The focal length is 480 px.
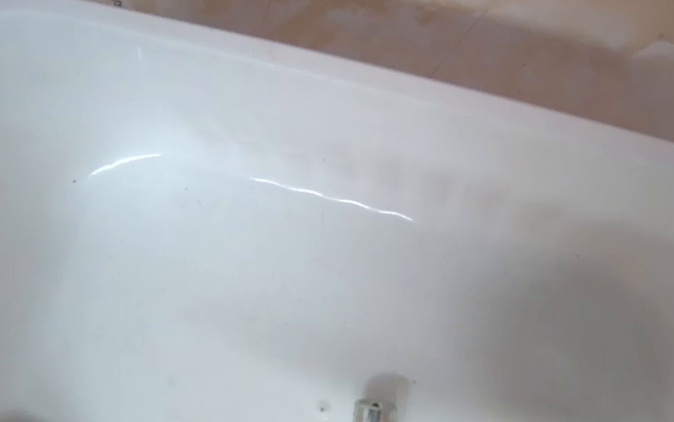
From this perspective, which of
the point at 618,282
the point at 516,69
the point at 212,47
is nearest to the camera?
the point at 212,47

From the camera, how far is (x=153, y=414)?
0.17 metres

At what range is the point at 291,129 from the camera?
0.15 m

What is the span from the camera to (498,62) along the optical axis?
17.3 centimetres

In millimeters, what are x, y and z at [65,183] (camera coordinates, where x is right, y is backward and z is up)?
(-96, -184, 8)

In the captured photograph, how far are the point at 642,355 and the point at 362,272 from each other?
3.66 inches

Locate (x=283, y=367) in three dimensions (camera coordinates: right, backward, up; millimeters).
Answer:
(-18, -163, -50)

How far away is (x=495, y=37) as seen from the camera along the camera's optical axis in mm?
175

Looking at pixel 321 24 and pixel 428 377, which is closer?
pixel 428 377

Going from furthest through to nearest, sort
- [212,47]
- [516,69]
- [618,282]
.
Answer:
[516,69], [618,282], [212,47]

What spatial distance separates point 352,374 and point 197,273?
64 mm

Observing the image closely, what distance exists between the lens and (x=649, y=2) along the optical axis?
168 mm

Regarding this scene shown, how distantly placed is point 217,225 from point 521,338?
110 mm

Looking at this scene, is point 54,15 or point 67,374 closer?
point 54,15

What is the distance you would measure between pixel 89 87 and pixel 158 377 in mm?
90

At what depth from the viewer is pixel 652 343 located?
141 mm

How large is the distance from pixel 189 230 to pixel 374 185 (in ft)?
0.22

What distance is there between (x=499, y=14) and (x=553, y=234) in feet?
0.26

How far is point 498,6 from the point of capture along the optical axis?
0.581ft

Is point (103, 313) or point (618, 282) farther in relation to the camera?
point (103, 313)

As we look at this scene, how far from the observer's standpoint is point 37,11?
0.13m

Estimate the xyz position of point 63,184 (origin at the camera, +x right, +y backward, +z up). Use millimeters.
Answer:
(-97, -184, 8)

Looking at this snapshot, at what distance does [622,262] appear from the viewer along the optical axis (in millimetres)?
143
